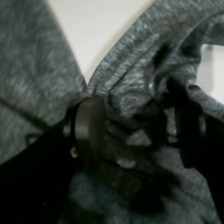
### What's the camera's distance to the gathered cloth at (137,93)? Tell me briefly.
Depth: 4.2 inches.

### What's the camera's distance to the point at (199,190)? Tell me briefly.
Depth: 3.9 inches.

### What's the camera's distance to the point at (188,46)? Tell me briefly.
Depth: 3.9 inches.

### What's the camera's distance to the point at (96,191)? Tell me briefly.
Depth: 4.5 inches.

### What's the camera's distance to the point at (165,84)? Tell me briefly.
Depth: 4.0 inches.

